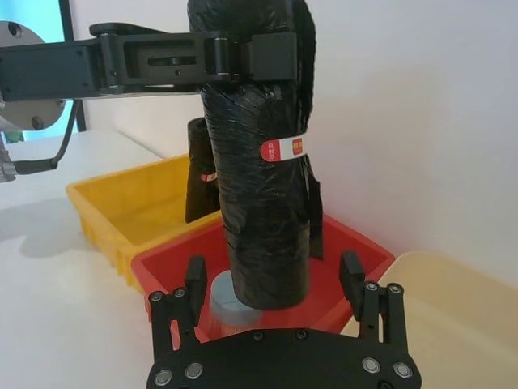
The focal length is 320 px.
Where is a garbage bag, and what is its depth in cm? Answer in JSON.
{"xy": [259, 220], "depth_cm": 16.0}
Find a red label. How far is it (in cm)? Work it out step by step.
Location: (282, 148)
Edge pixels: (281, 138), (284, 161)
Size in pixels = √((284 - 281)² + (161 - 138)²) = 23 px
Physical size ≈ 1.1 cm
Distance = focal length × physical size / size in pixels = 320 × 1.1 / 23 = 15.3 cm
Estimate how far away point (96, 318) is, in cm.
33.1
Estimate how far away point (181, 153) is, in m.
0.638
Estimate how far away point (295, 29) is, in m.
0.132
